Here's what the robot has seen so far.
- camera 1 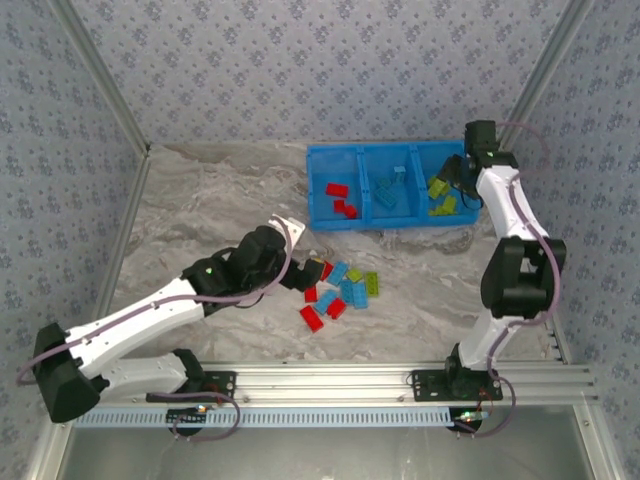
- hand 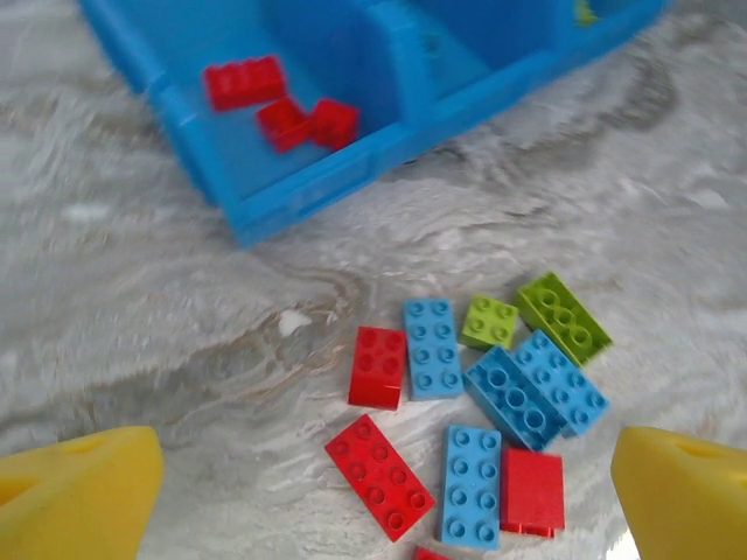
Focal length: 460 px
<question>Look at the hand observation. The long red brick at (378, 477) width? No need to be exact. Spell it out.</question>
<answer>three centimetres</answer>
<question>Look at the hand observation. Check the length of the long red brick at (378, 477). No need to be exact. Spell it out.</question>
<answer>six centimetres</answer>
